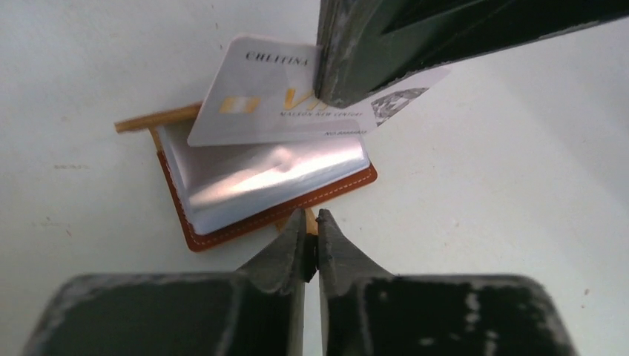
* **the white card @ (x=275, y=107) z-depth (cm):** 10.2
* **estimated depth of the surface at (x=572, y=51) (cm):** 23.5
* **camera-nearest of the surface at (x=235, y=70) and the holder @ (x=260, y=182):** surface at (x=235, y=70)
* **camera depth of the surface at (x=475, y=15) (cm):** 7.4
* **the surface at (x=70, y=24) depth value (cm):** 17.8
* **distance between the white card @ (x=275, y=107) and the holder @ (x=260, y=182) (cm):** 4.7
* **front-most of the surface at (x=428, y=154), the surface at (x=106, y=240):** surface at (x=106, y=240)
